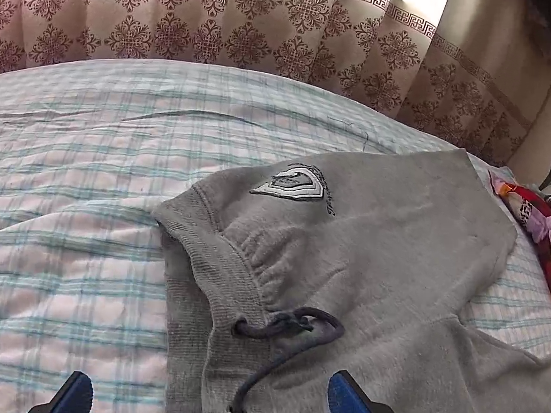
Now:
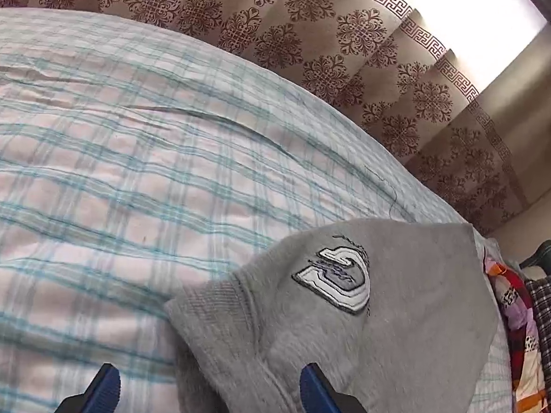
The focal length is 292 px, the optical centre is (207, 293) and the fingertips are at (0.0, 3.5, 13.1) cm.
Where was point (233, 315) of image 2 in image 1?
[192, 206]
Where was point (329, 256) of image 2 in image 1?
[281, 175]
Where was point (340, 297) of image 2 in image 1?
[283, 191]
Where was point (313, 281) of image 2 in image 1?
[263, 189]
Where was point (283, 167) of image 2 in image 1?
[247, 132]
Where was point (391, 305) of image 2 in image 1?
[359, 209]
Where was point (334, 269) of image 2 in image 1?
[282, 180]
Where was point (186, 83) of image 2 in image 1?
[161, 94]
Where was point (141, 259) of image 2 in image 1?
[139, 197]
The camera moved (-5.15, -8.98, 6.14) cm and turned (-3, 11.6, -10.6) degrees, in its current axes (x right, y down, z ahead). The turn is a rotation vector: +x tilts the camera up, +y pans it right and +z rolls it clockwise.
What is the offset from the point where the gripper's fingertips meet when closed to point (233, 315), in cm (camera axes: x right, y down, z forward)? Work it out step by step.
In image 1: (192, 206)
Lens distortion: small
With the camera's turn undone = (192, 206) rotated by (3, -11.6, 10.6) degrees = (150, 180)
Parallax in y = 180 − 315 = -135 px
Pixels from centre = 180 − 293 = -113 px
Depth = (focal length × move down − pixels from centre × move ahead) ÷ parallax = (292 × (-8.98) − (-113) × 6.14) ÷ (-135) = (-2622.16 − (-693.82)) ÷ (-135) = -1928.34 ÷ (-135) = 14.3 cm
Right of the camera = (x − centre x) × depth ÷ focal length = (233 − 207) × 14.3 ÷ 292 = 1.3 cm
Down from the camera = (y − centre y) × depth ÷ focal length = (315 − 293) × 14.3 ÷ 292 = 1.1 cm
Offset = (right, down, depth) − fingertips = (1.3, 1.1, 14.3) − (0.0, 3.5, 13.1) = (1.3, -2.4, 1.2) cm
Between the fingers? no
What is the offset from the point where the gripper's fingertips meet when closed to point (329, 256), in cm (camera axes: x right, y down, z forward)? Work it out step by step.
In image 1: (281, 175)
Lens distortion: noticeable, but triangulation still works here
With the camera's turn undone = (281, 175) rotated by (3, -11.6, 10.6) degrees = (243, 172)
Parallax in x = 243 − 329 = -86 px
Pixels from centre = 243 − 207 = 36 px
Depth = (focal length × move right − pixels from centre × move ahead) ÷ parallax = (292 × (-5.15) − 36 × 6.14) ÷ (-86) = (-1503.8 − 221.04) ÷ (-86) = -1724.84 ÷ (-86) = 20.1 cm
Right of the camera ≈ 8.9 cm
Down from the camera ≈ -2.8 cm
Offset = (right, down, depth) − fingertips = (8.9, -2.8, 20.1) − (0.0, 3.5, 13.1) = (8.9, -6.3, 7.0) cm
Between the fingers? no
